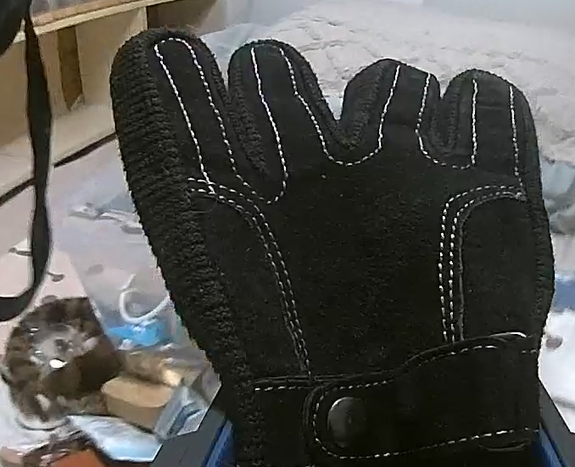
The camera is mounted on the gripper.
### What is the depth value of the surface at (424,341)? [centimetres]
9.7 centimetres

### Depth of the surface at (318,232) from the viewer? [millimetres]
108 millimetres

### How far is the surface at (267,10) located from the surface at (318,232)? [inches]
54.7 inches

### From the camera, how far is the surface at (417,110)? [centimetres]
11.6 centimetres

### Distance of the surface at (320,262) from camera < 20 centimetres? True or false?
True

